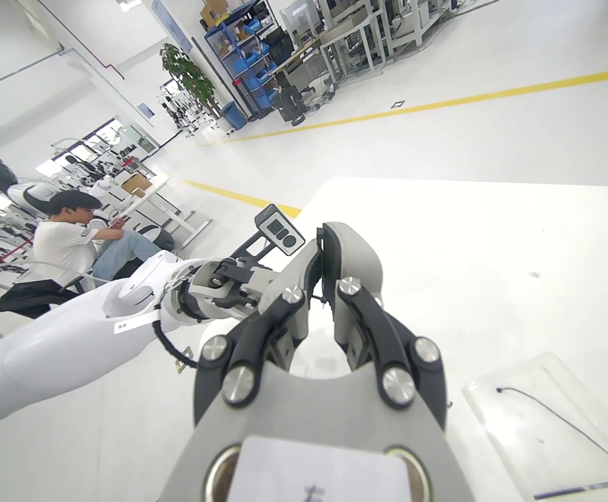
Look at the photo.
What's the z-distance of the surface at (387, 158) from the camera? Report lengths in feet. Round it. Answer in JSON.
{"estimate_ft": 6}
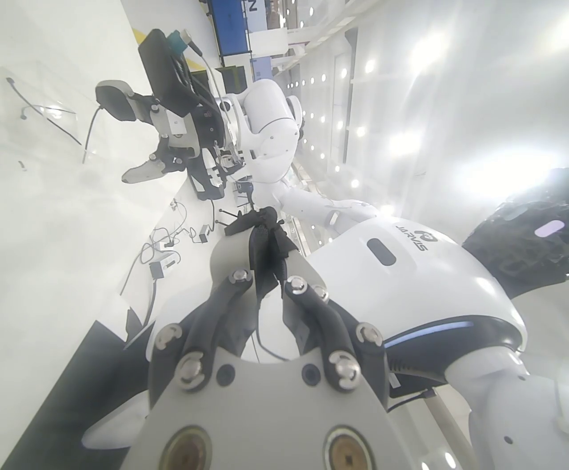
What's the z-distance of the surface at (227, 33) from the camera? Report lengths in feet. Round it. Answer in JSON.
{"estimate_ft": 14}
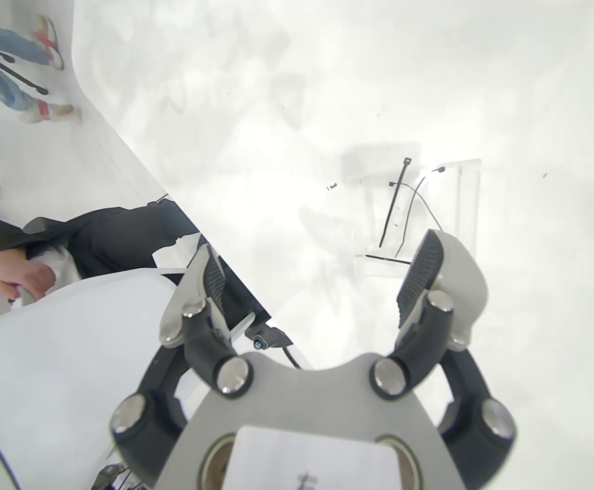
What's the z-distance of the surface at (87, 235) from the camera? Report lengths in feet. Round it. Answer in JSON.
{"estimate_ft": 2}
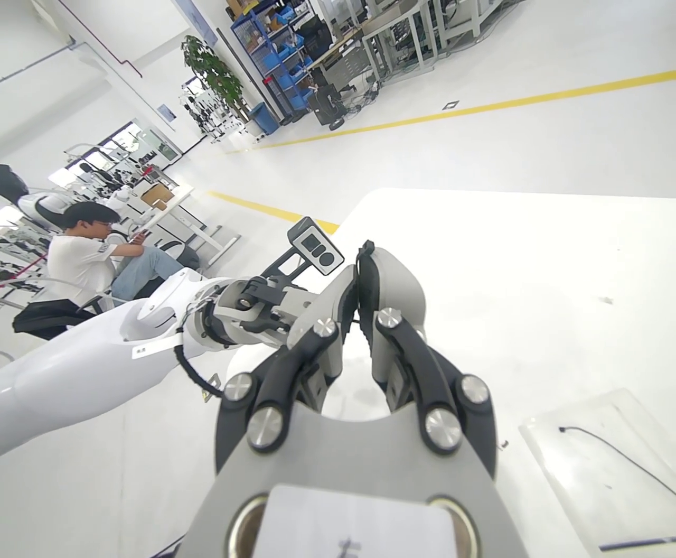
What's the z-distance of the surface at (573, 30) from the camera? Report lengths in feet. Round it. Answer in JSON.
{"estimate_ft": 7}
